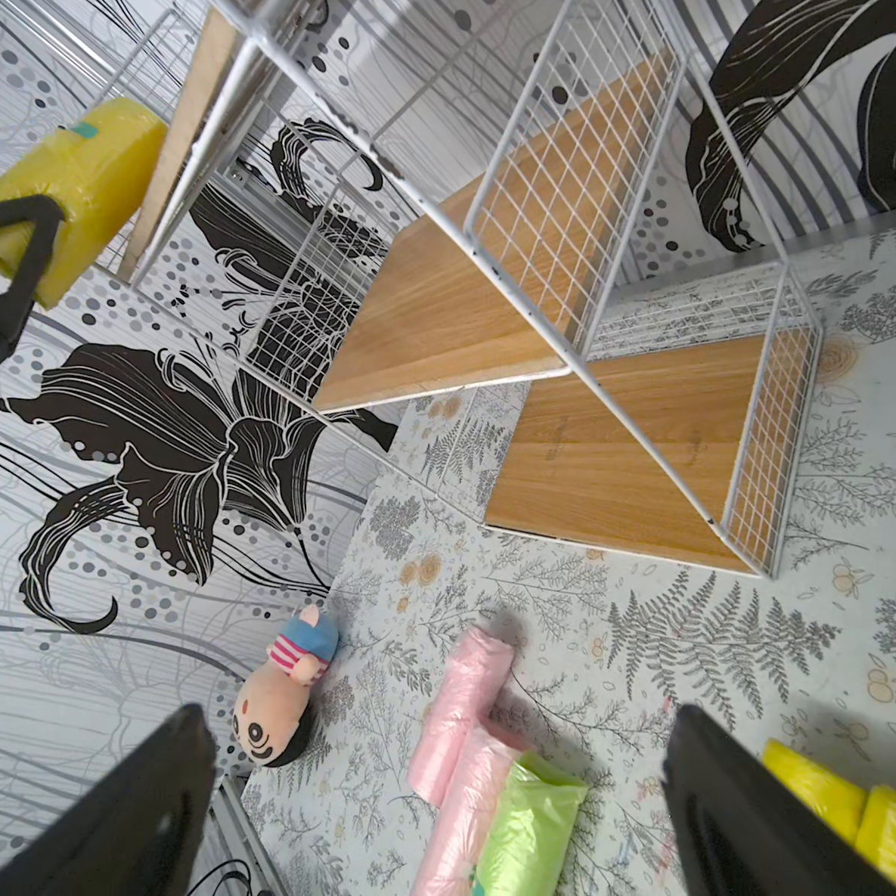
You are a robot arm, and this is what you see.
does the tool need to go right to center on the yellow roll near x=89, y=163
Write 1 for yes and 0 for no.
0
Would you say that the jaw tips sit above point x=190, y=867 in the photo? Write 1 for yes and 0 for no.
1.
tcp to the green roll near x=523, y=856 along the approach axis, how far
13.1 centimeters.
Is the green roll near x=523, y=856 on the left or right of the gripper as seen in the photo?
Right.
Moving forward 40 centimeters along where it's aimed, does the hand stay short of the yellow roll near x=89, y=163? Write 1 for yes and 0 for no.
0
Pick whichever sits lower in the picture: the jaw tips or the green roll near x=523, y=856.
The green roll near x=523, y=856.
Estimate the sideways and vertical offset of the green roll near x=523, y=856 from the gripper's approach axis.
5.7 centimeters right, then 30.3 centimeters down.
